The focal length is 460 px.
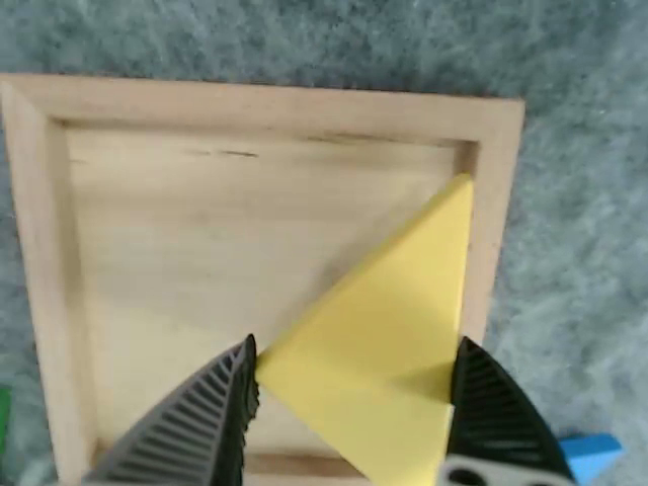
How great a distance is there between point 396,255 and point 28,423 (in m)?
0.126

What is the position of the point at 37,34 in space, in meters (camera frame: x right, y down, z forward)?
(-0.059, -0.044, 0.099)

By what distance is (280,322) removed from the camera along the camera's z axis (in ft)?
0.418

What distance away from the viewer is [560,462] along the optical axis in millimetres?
68

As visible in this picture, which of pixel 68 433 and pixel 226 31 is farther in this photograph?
pixel 68 433

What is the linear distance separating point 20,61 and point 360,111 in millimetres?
75

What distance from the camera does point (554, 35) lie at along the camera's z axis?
10.2 centimetres

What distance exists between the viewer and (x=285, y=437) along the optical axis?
144mm

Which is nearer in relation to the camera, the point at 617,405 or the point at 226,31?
the point at 226,31

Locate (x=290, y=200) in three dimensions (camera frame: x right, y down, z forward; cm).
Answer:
(-0.6, -0.9, 11.4)

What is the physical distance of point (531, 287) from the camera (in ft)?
0.422

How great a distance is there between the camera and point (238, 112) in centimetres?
10.0

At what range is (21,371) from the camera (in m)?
0.134

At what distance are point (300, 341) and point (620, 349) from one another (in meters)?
0.104

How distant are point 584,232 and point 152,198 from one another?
111 mm

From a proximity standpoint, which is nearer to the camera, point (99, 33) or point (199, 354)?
point (99, 33)

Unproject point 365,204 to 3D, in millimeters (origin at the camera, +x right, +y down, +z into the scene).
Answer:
(13, -9, 115)

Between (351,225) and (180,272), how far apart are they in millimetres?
46

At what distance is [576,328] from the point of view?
0.443 feet

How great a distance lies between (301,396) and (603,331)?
95 mm

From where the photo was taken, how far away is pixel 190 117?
0.334ft
